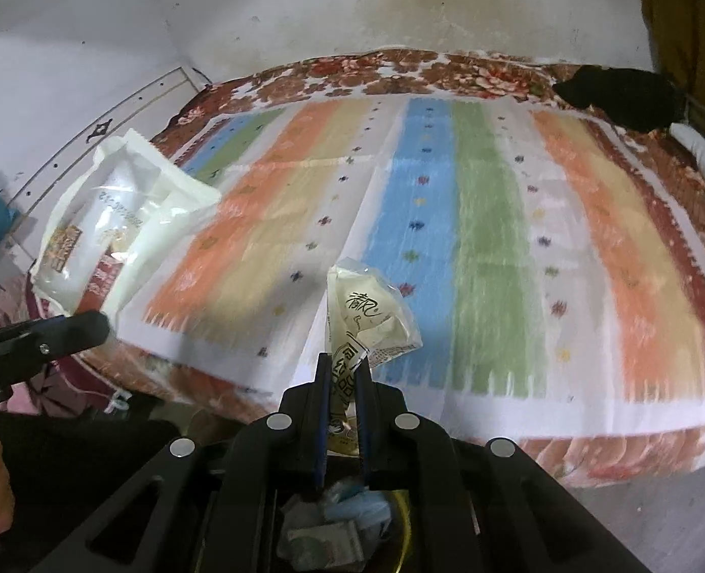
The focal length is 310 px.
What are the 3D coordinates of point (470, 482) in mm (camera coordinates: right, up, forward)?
(30, -48, 62)

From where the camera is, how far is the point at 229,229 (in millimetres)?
498

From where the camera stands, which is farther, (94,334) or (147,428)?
(147,428)

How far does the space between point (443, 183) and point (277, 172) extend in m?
0.331

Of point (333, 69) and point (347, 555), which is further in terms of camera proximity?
point (333, 69)

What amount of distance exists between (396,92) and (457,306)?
78.2 centimetres

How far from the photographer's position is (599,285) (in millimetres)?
310

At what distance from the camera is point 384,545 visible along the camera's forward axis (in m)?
0.324

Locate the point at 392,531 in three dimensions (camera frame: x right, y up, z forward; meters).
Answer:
(0.060, -0.342, 0.334)

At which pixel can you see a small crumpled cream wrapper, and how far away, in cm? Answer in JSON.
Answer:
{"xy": [369, 316], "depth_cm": 12.0}

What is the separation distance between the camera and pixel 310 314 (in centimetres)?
35.3

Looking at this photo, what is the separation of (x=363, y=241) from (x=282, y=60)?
3.878 ft

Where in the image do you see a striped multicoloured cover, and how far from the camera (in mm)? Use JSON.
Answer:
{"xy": [470, 251], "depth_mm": 386}

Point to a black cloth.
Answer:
(622, 99)

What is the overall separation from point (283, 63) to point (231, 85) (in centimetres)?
25.6

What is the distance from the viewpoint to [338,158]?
0.584 m

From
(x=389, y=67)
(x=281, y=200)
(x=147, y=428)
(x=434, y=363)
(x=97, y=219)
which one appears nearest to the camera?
(x=97, y=219)

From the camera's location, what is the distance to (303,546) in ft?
1.058

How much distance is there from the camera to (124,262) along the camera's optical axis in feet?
0.399

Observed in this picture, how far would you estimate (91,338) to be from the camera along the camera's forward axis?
11.5cm
